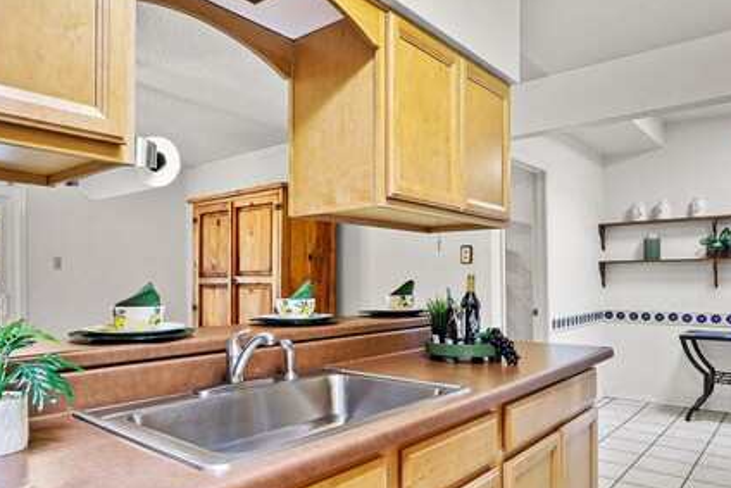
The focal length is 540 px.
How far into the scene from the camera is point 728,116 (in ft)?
15.1

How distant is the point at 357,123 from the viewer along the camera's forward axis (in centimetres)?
179

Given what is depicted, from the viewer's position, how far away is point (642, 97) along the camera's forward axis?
298 centimetres

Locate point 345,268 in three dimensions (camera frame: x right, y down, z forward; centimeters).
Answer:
(-18, 22, 471)

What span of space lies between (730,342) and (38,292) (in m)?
5.74

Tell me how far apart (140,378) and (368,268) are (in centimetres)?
326

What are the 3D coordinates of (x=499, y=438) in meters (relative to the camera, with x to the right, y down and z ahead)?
(0.37, 0.54, 1.50)

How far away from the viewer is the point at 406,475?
3.77ft

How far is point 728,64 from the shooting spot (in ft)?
9.09

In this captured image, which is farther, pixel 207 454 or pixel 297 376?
pixel 297 376

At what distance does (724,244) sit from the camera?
4552 millimetres

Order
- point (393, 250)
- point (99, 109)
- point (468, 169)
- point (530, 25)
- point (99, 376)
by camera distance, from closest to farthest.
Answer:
point (99, 109), point (99, 376), point (468, 169), point (530, 25), point (393, 250)

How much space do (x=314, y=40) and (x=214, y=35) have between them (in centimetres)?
115

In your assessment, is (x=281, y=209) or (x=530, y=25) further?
(x=281, y=209)

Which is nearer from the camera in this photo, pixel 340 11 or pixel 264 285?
pixel 340 11

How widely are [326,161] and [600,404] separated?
13.4ft

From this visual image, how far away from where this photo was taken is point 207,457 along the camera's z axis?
0.88 metres

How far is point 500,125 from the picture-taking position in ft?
7.73

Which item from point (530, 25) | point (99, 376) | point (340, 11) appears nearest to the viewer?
point (99, 376)

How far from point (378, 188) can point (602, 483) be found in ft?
7.84

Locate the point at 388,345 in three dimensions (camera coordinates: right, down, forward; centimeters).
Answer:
(9, 40, 213)

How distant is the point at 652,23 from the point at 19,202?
4685 mm

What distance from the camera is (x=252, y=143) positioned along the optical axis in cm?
498
